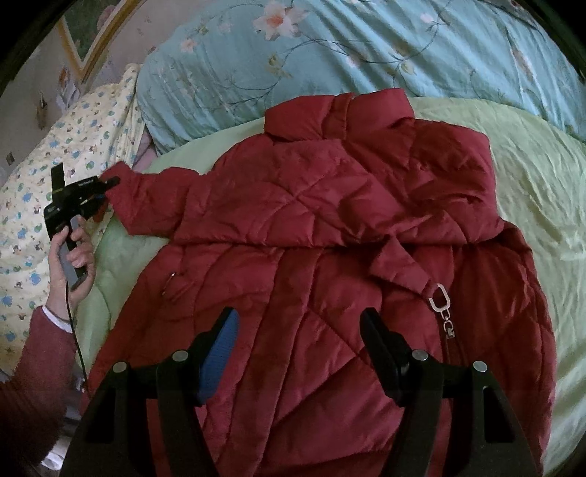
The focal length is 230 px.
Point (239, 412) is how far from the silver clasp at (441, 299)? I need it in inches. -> 7.0
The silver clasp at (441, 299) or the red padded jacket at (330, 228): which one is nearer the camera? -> silver clasp
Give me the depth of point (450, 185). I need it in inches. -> 7.3
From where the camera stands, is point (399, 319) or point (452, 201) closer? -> point (399, 319)
